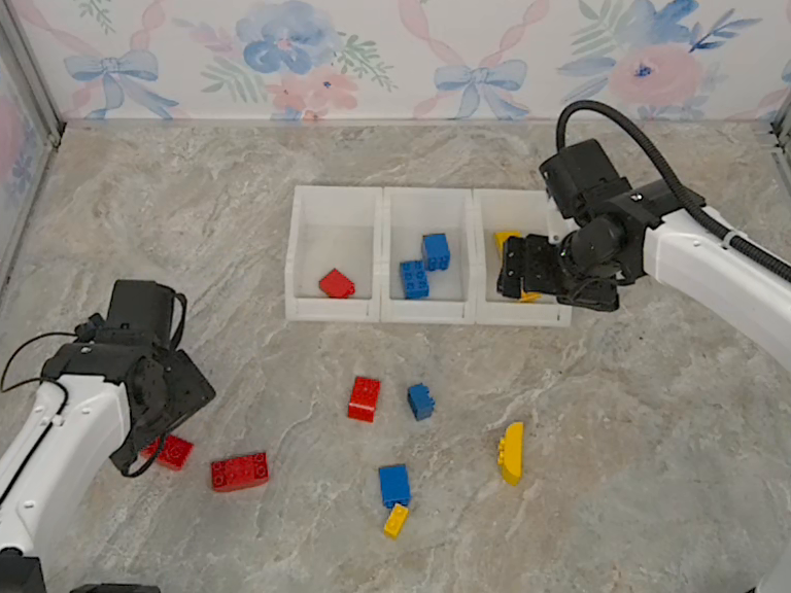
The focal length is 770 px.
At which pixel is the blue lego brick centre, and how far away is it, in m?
(397, 483), 0.873 m
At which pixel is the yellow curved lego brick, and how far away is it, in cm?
(513, 445), 87.6 cm
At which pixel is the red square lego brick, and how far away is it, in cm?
(365, 390), 93.1 cm
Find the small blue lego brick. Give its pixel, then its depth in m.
(420, 399), 0.928 m
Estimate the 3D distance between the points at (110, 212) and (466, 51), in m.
0.578
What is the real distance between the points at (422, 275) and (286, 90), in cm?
38.9
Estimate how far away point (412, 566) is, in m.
0.821
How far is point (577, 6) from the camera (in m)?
1.105
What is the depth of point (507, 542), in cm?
83.7
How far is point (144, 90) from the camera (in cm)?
121.6
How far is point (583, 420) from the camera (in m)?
0.927
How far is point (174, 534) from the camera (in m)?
0.844
